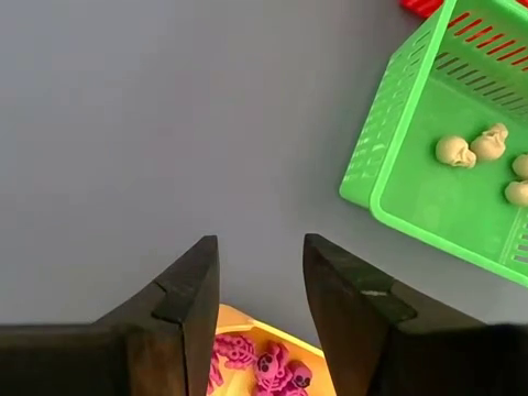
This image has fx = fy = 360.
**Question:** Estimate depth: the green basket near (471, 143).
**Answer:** About 21.4cm.

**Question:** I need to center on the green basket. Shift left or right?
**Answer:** Right.

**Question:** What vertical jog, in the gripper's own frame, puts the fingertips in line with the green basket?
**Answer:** Up by 1.2cm.

